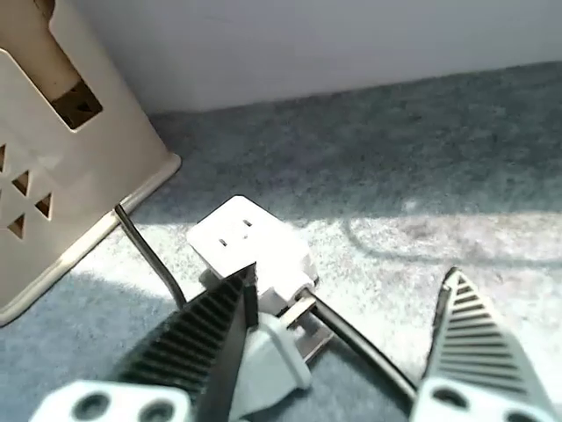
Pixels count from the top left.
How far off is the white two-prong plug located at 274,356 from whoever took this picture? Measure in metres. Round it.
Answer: 0.11m
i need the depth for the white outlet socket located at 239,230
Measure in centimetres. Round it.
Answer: 16cm
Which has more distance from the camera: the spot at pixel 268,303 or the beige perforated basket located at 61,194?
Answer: The beige perforated basket located at 61,194
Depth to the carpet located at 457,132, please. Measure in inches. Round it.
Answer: 8in
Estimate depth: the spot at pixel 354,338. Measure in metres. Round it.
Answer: 0.12m
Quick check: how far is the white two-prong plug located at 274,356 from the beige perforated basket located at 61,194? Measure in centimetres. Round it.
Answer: 17cm
